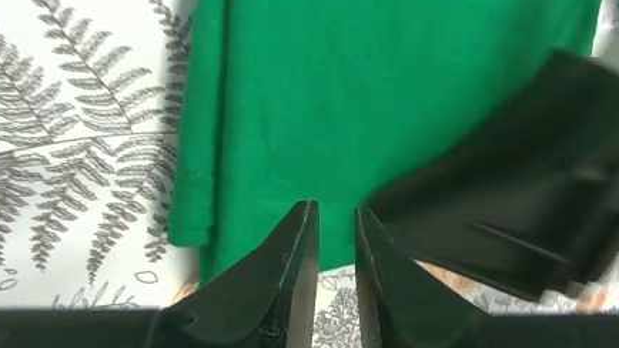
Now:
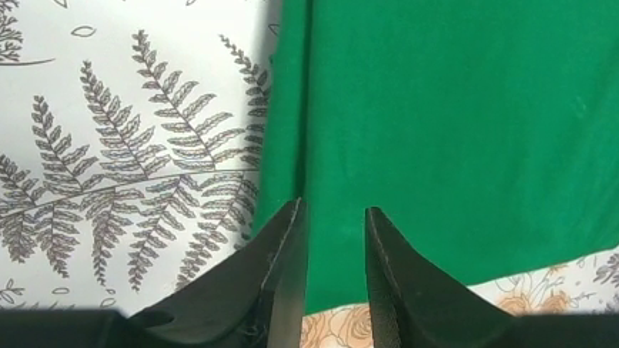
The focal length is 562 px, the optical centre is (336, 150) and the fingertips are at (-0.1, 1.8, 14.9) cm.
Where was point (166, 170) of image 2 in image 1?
[74, 132]
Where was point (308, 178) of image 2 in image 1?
[227, 150]
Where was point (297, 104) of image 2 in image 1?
[216, 71]
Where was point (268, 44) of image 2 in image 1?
out of view
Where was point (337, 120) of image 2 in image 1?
[258, 88]
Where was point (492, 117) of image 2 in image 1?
[421, 82]
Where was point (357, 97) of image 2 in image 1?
[280, 63]
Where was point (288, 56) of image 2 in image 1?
[208, 17]
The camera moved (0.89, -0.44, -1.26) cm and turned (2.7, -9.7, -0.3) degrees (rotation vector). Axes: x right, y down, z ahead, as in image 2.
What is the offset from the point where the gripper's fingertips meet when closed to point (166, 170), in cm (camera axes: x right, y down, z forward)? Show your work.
Same point in image 1: (74, 132)
Lens distortion: small
Corrected for the turn = (74, 132) rotated by (-2.7, 9.7, 0.3) degrees = (182, 158)
Disparity in x = 182 - 166 = 16 px
Pixels from centre = 182 - 336 = -154 px
Depth = (focal length * move right - pixels from centre * move ahead) / disparity = (562 * 0.89 - (-154) * (-1.26)) / 16 = (500.18 - 194.04) / 16 = 306.14 / 16 = 19.1 cm
Right of the camera = (x - centre x) * depth / focal length = (166 - 336) * 19.1 / 562 = -5.8 cm
Down from the camera = (y - centre y) * depth / focal length = (170 - 150) * 19.1 / 562 = 0.7 cm
From the fingertips = (right, down, depth) - fingertips = (-5.8, 0.7, 19.1) - (-0.1, 1.8, 14.9) = (-5.7, -1.1, 4.2) cm
Between the fingers? no
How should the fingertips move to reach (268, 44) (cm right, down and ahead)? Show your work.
Same point in image 1: out of view, so can't triangulate
Depth ≈ 20.7 cm
Right of the camera = (x - centre x) * depth / focal length = (268 - 336) * 20.7 / 562 = -2.5 cm
Down from the camera = (y - centre y) * depth / focal length = (44 - 150) * 20.7 / 562 = -3.9 cm
From the fingertips = (right, down, depth) - fingertips = (-2.5, -3.9, 20.7) - (-0.1, 1.8, 14.9) = (-2.4, -5.7, 5.8) cm
Between the fingers? no
